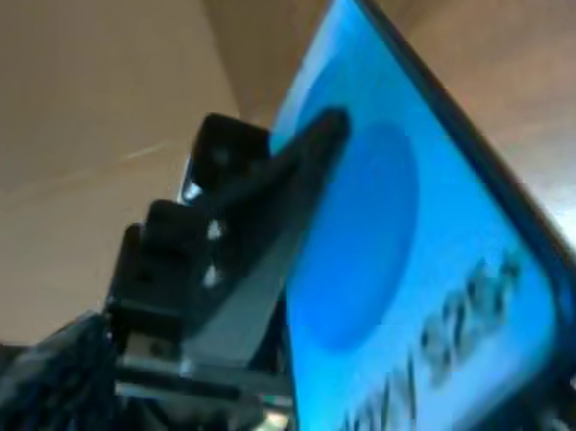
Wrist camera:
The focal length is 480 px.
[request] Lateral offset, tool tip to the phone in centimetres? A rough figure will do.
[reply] 3 to the right
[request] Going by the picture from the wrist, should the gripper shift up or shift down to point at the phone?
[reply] up
